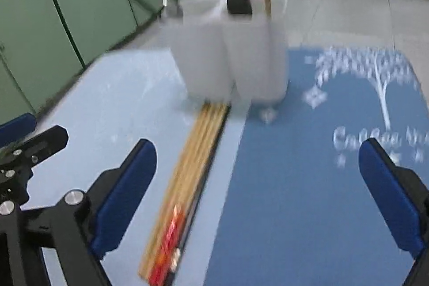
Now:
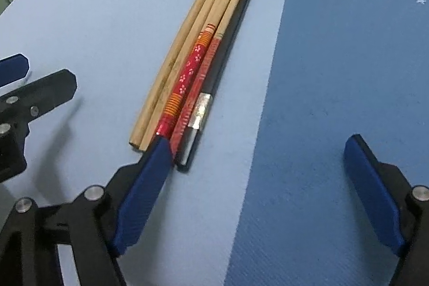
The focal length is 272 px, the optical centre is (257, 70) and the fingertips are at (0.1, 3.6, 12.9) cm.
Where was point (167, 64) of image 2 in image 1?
[155, 229]
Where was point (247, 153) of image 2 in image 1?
[200, 283]
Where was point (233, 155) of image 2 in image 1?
[192, 284]
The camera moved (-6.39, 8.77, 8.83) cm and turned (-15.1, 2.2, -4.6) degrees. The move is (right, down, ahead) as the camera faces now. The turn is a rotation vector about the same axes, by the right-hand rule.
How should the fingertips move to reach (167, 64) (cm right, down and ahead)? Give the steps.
Same point in image 1: (155, 229)
Lens distortion: too large to triangulate
Estimated depth ≈ 15.1 cm
Right of the camera ≈ -5.2 cm
Down from the camera ≈ -0.3 cm
From the fingertips = (right, down, depth) - fingertips = (-5.2, -0.3, 15.1) - (0.1, 3.6, 12.9) = (-5.3, -3.9, 2.2) cm
Between the fingers? no
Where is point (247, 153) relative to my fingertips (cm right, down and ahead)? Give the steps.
Same point in image 1: (200, 283)
Lens distortion: too large to triangulate
Estimated depth ≈ 12.2 cm
Right of the camera ≈ -0.5 cm
Down from the camera ≈ 3.9 cm
From the fingertips = (right, down, depth) - fingertips = (-0.5, 3.9, 12.2) - (0.1, 3.6, 12.9) = (-0.6, 0.3, -0.7) cm
Between the fingers? yes
